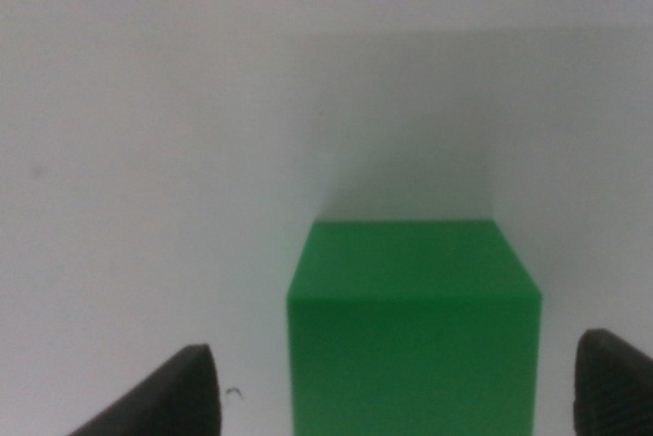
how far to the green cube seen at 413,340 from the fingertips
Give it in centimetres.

1.1 cm.

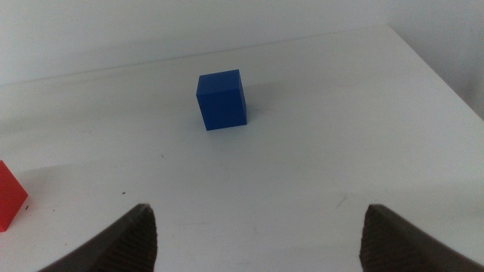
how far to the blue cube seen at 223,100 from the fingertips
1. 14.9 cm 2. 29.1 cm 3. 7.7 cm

2

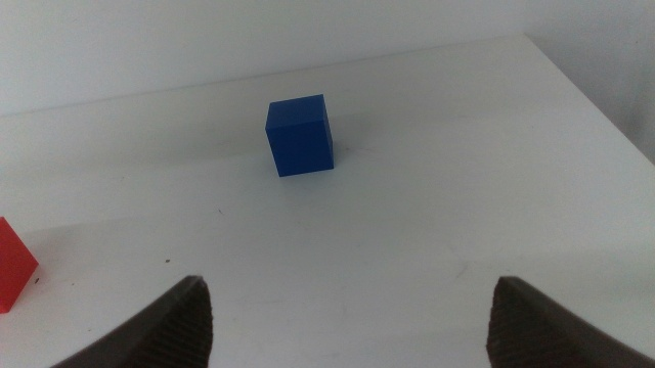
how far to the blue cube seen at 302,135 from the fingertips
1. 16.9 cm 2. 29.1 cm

2

